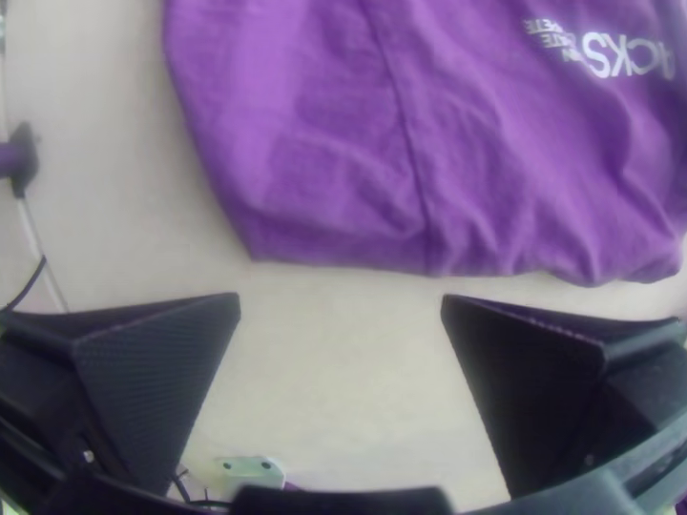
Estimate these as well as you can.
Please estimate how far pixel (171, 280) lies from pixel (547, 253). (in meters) I'd say 0.213 m.
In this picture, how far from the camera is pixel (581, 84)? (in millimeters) Roughly 124 mm from the viewpoint.
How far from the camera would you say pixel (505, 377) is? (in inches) I'd say 2.8 in.
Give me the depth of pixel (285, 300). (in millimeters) Roughly 172 mm from the viewpoint.
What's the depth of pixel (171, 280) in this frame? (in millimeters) 174 mm, roughly.
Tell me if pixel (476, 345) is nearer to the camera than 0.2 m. Yep
